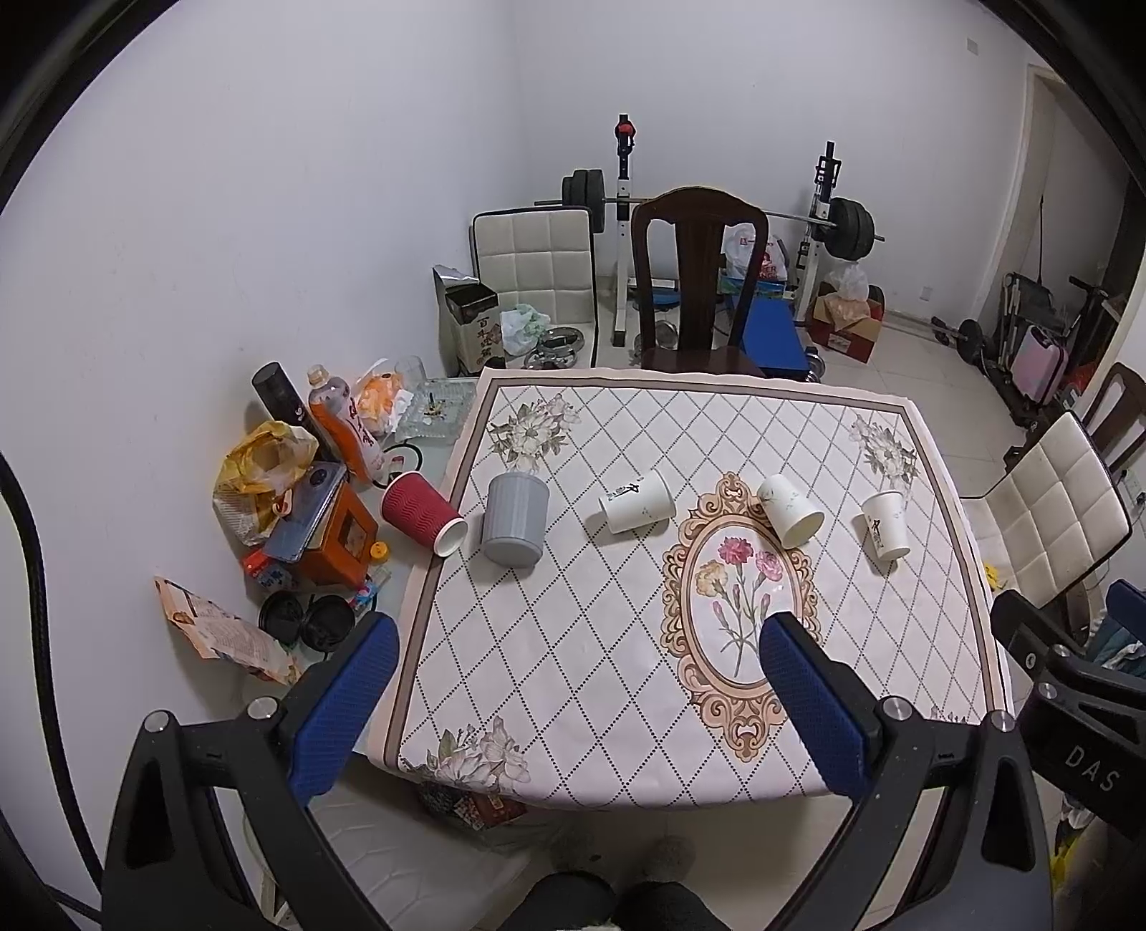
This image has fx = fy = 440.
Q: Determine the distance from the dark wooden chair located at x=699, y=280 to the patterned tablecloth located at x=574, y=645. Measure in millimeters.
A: 1139
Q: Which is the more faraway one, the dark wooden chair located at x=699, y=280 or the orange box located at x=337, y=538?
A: dark wooden chair
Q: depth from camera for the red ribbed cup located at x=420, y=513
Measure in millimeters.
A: 561
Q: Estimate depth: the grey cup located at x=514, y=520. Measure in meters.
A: 0.542
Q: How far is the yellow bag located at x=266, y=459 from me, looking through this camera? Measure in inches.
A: 20.1
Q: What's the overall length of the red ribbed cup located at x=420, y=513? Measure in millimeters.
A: 132
